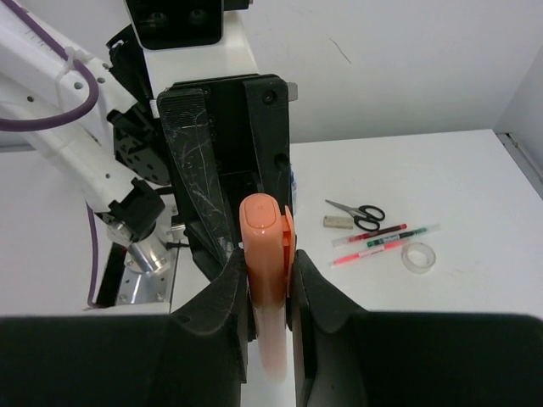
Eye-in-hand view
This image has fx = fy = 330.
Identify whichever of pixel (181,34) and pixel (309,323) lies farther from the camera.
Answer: Pixel (181,34) is further.
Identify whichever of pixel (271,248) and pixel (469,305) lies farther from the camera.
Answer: Pixel (469,305) is further.
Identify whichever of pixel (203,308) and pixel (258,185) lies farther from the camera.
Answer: Pixel (258,185) is further.
